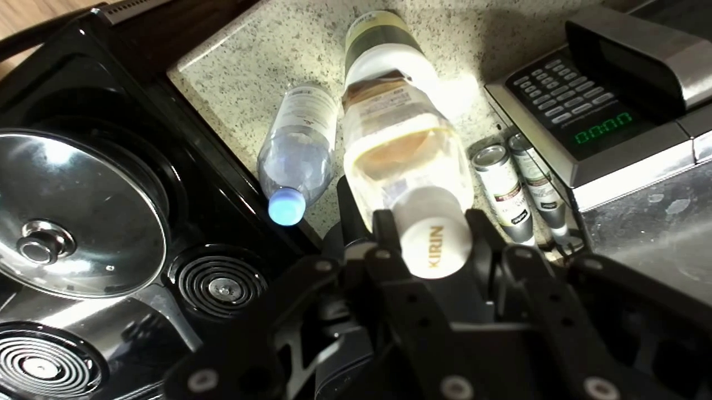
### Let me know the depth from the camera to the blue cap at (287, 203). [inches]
Its depth is about 14.0 in.

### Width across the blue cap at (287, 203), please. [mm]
Looks like 32 mm.

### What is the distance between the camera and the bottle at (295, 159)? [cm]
I'd estimate 38.8 cm.

